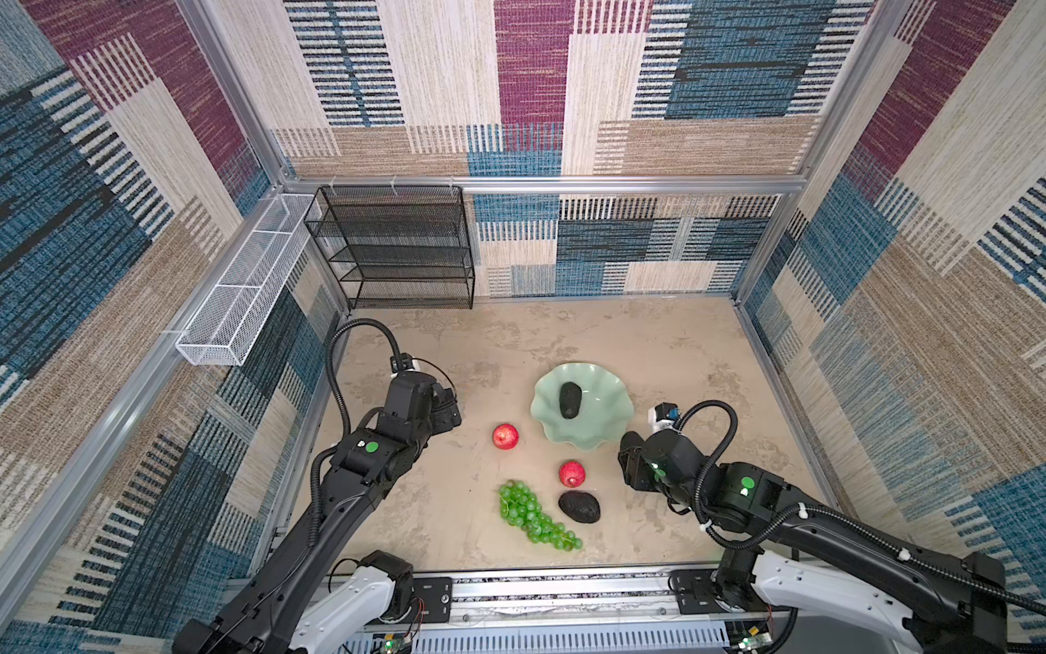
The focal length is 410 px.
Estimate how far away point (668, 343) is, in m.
1.13
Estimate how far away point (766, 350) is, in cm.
115.5
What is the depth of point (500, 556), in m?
0.80
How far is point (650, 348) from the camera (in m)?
1.12
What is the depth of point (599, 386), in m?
1.00
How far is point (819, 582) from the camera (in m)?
0.57
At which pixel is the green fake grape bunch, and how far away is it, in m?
(520, 507), 0.811 m
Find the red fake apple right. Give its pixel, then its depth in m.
(572, 474), 0.844 m
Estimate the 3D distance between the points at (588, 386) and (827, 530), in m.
0.58
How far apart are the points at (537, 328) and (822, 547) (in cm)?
81.1
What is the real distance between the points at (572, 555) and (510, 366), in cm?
47.2
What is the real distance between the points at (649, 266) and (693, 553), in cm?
74.3
